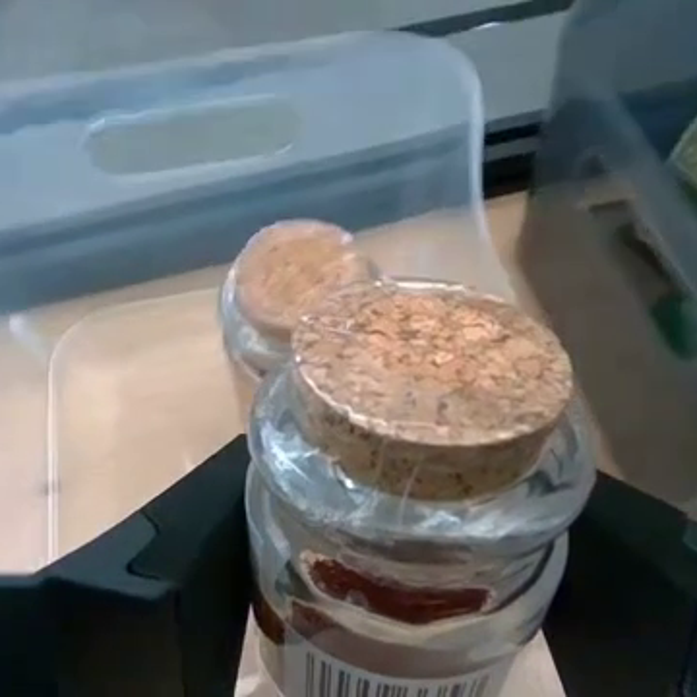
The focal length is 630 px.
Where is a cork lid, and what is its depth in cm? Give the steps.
Location: (432, 374)
Endpoints: (295, 390), (572, 390)
Span in pixels = 572 - 295 = 277 px
Actual span ≈ 2.9 cm
Depth = focal length * actual span / span in pixels = 630 * 2.9 / 277 = 6.6 cm
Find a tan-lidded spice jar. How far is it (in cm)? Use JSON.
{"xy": [424, 467], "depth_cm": 6.2}
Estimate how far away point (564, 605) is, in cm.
8.0
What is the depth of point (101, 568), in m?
0.061
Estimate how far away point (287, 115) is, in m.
0.178
